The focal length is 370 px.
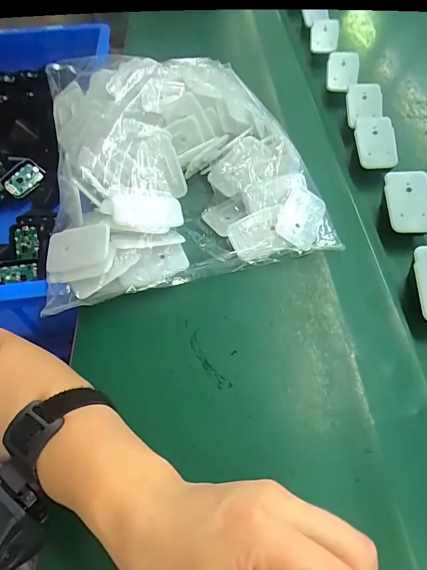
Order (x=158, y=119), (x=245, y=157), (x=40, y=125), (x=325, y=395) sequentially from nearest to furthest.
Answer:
(x=325, y=395) → (x=245, y=157) → (x=158, y=119) → (x=40, y=125)

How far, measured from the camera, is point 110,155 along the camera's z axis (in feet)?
1.234

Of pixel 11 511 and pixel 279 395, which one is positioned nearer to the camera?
pixel 11 511

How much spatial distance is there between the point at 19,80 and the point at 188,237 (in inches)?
20.73

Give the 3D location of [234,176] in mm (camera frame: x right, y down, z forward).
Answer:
(21, -109, 370)

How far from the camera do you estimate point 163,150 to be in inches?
15.62

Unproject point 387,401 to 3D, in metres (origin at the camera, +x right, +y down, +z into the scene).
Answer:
(0.136, 0.091, 0.287)

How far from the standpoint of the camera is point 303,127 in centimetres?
48.4

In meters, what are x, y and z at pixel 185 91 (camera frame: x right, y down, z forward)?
(-0.029, -0.204, 0.388)

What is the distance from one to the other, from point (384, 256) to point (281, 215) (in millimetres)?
115

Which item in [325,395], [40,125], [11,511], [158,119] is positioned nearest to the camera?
[11,511]

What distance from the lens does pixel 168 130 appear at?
408 millimetres

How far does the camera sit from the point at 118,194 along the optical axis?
0.364m

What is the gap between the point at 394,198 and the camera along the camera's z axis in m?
0.363

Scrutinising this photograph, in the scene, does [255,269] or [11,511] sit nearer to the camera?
[11,511]

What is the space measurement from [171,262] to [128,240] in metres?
0.046

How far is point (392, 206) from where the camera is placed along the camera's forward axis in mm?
361

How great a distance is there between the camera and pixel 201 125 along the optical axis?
418 mm

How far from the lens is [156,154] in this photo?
387 millimetres

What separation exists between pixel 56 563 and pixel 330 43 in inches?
26.86

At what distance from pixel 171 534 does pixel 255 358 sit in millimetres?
170

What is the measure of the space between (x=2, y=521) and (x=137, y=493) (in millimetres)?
87

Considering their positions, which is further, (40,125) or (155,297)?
(40,125)
